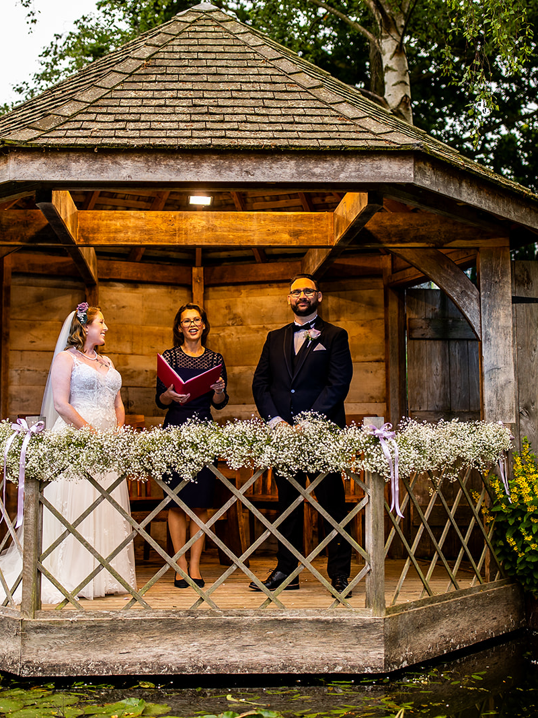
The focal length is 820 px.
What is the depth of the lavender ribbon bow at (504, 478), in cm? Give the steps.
Edges: (502, 453), (508, 501)
Real span ≈ 33.8 cm
Apparent span = sqrt((508 - 502)^2 + (501 - 453)^2) = 48 px
Depth = focal length * real span / apparent span = 820 * 33.8 / 48 = 577.4 cm
